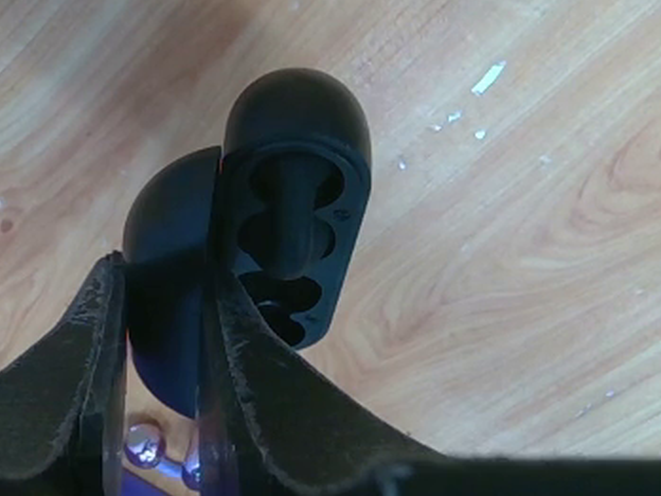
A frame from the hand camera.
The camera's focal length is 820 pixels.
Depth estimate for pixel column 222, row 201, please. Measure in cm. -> approximately 13.0 centimetres
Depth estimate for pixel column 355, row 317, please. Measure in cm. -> approximately 21.9 centimetres
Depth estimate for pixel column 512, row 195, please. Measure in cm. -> approximately 20.0 centimetres
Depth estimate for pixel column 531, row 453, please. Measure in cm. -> approximately 25.0 centimetres
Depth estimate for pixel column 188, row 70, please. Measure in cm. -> approximately 17.7 centimetres
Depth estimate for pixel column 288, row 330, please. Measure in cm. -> approximately 15.3 centimetres
